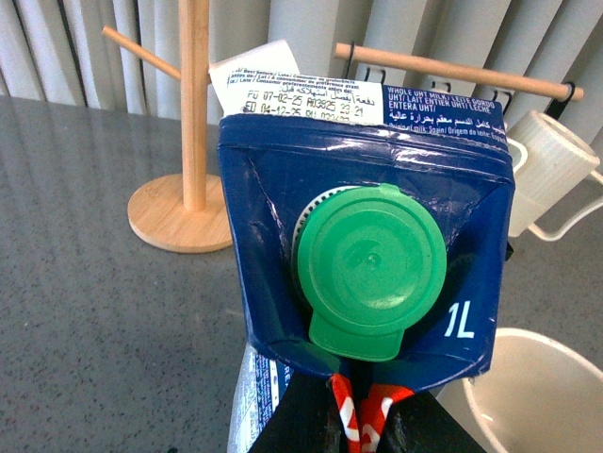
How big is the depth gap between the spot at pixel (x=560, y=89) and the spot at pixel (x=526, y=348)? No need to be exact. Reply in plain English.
by 6 in
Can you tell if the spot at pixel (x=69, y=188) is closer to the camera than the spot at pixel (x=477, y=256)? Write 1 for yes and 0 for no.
0
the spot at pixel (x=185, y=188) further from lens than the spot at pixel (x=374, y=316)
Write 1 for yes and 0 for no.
1
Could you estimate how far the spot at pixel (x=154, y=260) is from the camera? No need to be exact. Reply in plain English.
Close to 13 in.
